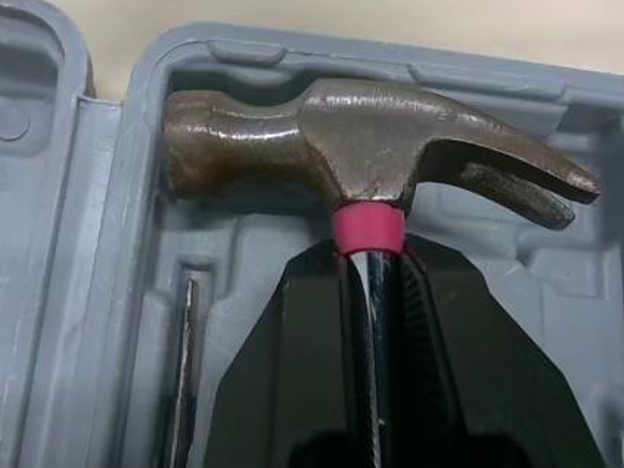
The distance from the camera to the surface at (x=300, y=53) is 12 centimeters.
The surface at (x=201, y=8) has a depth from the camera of 14 centimeters.
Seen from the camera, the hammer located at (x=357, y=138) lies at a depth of 10 centimeters.
